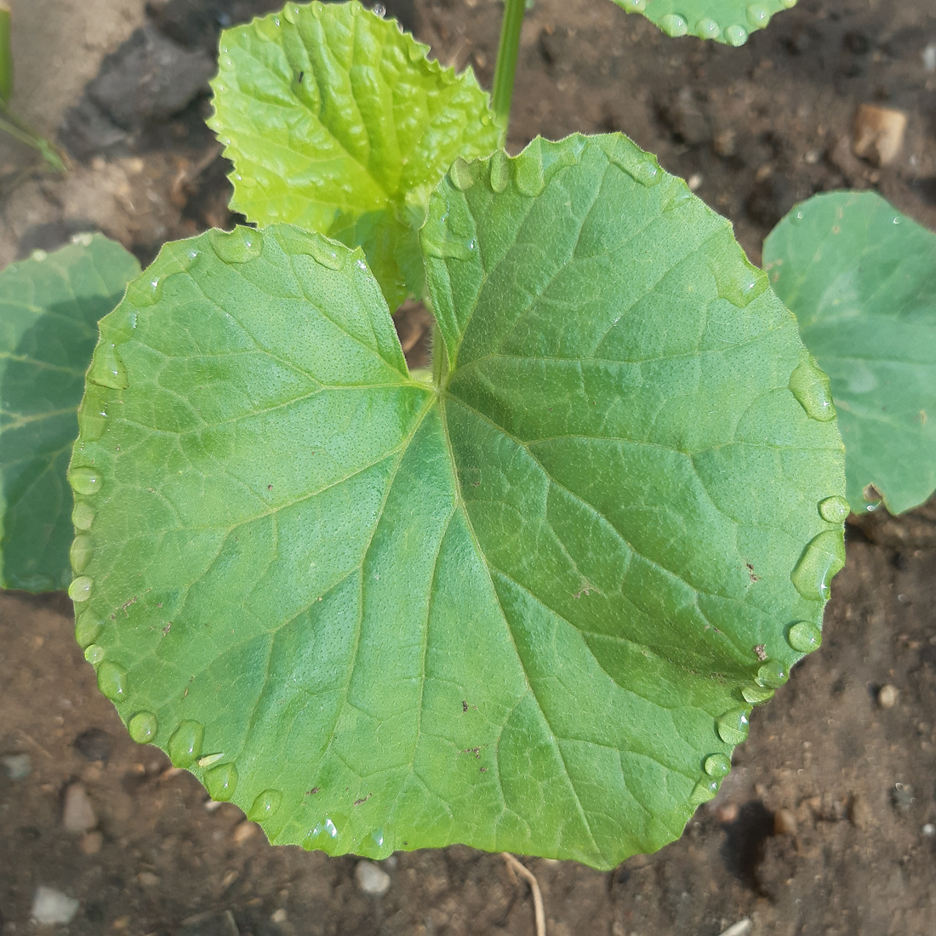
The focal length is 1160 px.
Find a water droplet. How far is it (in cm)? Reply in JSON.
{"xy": [819, 565], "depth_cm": 12.3}
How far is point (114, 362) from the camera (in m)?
0.126
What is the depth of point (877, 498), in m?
0.176
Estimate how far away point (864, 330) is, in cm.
17.8
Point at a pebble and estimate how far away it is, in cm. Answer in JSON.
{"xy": [878, 134], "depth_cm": 20.7}
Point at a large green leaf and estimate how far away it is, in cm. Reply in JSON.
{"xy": [464, 517], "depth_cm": 13.4}
